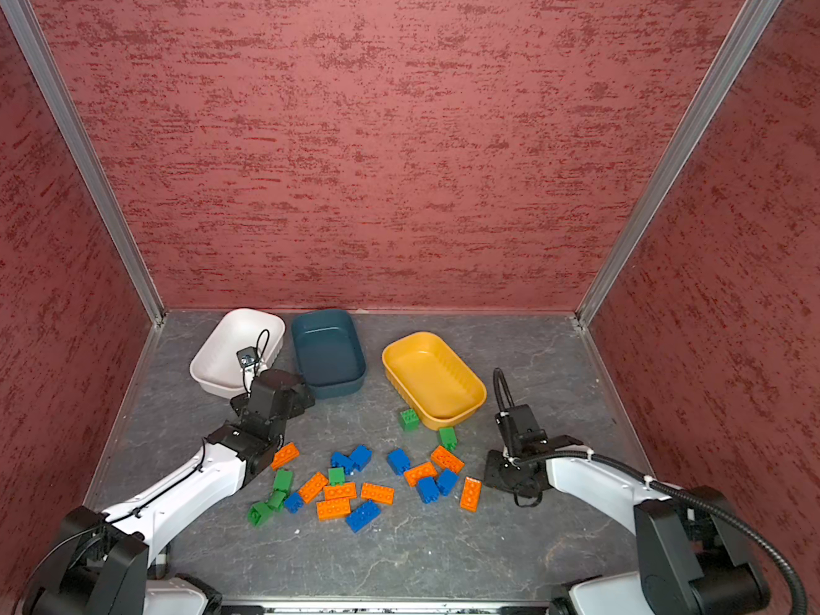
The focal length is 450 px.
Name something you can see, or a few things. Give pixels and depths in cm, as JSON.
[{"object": "green lego", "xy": [448, 435], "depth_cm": 96.9}, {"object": "green lego near yellow bin", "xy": [410, 421], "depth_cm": 98.5}, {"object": "orange lego", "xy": [440, 455], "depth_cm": 95.5}, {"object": "blue lego", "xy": [360, 456], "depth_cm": 94.5}, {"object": "blue lego right of centre", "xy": [399, 459], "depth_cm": 97.1}, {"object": "green lego", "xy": [258, 511], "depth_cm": 87.2}]
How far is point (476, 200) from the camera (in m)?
1.00
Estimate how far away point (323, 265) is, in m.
1.15
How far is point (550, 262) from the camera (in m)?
1.14
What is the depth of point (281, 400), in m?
0.67
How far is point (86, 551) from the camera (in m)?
0.46
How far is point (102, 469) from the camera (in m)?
1.01
